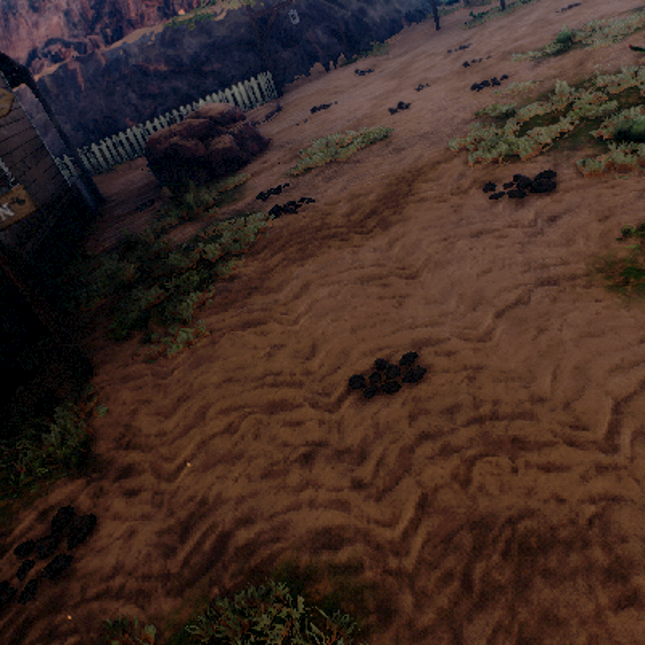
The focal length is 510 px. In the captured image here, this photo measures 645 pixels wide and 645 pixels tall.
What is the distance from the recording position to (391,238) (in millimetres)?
6400

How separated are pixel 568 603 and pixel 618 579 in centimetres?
28

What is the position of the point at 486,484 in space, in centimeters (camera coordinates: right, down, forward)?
(102, 100, 322)

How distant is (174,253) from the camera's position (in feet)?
27.0

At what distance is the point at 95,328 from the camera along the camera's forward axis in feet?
23.0

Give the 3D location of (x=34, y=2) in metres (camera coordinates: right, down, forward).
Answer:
(-13.93, -15.52, 24.47)

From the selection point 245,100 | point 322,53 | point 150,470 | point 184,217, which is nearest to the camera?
point 150,470

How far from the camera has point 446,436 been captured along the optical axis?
363cm

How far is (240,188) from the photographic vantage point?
34.5 feet

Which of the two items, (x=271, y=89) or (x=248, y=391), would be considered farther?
(x=271, y=89)

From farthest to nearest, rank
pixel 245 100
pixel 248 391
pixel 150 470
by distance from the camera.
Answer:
1. pixel 245 100
2. pixel 248 391
3. pixel 150 470

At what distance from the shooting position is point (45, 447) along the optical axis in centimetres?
482

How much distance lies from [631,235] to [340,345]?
9.50 feet

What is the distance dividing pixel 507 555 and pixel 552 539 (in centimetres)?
26

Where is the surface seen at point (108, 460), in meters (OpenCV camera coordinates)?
(-1.87, 1.20, 4.51)

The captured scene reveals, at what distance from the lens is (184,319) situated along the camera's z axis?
245 inches

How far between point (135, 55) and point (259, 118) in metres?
7.65

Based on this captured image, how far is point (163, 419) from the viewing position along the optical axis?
188 inches

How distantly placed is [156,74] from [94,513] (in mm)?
20041

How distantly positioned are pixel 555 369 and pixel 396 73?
1425 cm

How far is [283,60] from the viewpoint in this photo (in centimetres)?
2017

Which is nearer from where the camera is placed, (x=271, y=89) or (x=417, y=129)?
(x=417, y=129)

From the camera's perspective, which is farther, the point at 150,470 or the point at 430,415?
the point at 150,470
